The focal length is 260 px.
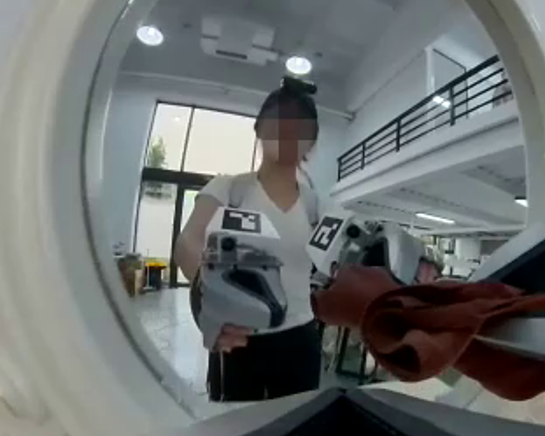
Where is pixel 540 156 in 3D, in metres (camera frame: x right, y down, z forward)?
(0.322, -0.093, 0.224)

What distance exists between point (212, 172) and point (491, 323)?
631.1 cm

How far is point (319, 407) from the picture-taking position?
3.08 inches

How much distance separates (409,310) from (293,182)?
0.667 meters

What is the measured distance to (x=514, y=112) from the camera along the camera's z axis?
169.9 centimetres

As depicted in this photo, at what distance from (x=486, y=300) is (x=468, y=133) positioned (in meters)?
3.195

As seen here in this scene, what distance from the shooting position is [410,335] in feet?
0.344

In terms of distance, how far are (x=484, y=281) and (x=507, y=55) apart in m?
0.339

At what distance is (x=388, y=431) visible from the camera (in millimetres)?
58

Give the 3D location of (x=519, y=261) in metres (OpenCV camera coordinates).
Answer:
(0.141, 0.021, 0.109)

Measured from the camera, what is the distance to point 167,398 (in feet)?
0.440

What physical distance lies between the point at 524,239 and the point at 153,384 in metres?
0.238

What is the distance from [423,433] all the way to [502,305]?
87mm

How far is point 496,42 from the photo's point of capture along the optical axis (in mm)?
249

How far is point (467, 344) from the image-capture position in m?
0.088

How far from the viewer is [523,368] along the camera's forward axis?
90 millimetres

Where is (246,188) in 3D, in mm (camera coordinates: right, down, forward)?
(-73, -82, 749)

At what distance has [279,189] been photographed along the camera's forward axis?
754mm
